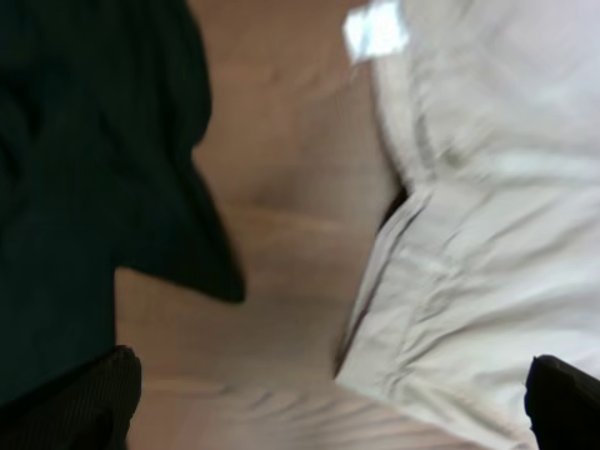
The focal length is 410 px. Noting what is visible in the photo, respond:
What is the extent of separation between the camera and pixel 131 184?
1.148 ft

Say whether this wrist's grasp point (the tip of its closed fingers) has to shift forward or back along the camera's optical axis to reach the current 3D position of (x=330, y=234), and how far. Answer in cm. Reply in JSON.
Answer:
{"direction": "forward", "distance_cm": 26.1}

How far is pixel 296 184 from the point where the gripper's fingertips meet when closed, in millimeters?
270

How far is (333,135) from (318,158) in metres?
0.023

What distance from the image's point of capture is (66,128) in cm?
33.9

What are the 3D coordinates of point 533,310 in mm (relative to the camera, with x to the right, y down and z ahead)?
(206, 76, 341)

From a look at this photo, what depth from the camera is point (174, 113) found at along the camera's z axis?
339 mm

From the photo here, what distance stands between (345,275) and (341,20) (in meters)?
0.219

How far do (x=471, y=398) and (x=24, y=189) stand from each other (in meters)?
0.416

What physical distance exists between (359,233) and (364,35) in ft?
0.553

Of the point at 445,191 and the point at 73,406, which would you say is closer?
the point at 73,406

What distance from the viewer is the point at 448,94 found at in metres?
0.337

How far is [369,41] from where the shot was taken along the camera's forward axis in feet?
1.119

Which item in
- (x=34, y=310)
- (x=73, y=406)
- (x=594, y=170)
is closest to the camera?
(x=73, y=406)

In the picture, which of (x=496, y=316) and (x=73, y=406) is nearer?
(x=73, y=406)

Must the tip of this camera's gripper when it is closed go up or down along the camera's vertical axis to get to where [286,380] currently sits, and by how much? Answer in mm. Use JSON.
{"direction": "down", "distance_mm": 107}

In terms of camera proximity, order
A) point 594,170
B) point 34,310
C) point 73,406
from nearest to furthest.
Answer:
point 73,406 → point 594,170 → point 34,310

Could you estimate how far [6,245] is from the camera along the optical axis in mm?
352

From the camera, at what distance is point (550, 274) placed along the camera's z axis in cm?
33.7

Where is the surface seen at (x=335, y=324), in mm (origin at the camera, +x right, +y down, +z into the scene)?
(32, 89, 360)

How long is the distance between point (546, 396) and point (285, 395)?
0.317m

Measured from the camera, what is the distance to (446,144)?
34.0cm

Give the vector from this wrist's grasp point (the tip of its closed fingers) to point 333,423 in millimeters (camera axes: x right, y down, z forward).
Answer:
(23, 146, 272)

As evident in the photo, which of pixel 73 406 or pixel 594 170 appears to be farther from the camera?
pixel 594 170

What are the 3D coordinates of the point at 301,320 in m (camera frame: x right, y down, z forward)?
(0.002, 0.085, 0.363)

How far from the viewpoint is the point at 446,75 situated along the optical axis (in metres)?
0.336

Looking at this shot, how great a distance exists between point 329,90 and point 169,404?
0.316 m
